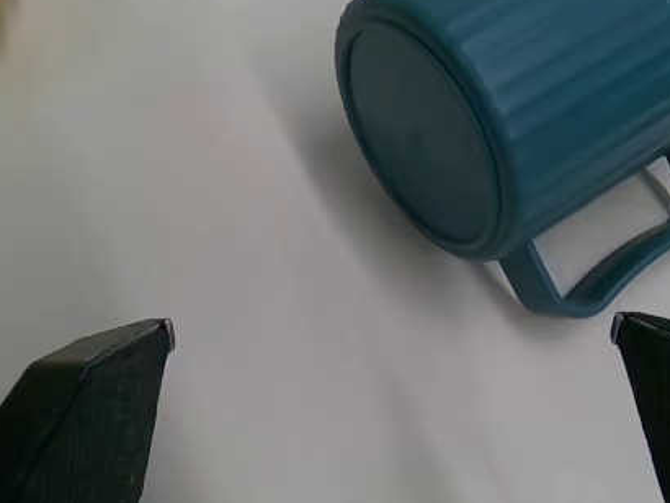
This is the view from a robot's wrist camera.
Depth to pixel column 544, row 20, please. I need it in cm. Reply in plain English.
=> The z-distance from the camera to pixel column 544, row 20 is 14.9 centimetres.
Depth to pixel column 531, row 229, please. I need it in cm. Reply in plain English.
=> The z-distance from the camera to pixel column 531, row 229 is 16.5 centimetres.
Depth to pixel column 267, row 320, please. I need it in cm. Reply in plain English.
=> The z-distance from the camera to pixel column 267, row 320 is 19.2 centimetres.
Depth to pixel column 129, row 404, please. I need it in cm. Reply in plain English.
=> The z-distance from the camera to pixel column 129, row 404 is 8.3 centimetres.
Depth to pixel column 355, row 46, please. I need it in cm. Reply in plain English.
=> The z-distance from the camera to pixel column 355, row 46 is 17.6 centimetres.
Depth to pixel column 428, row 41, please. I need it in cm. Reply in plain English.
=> The z-distance from the camera to pixel column 428, row 41 is 15.0 centimetres.
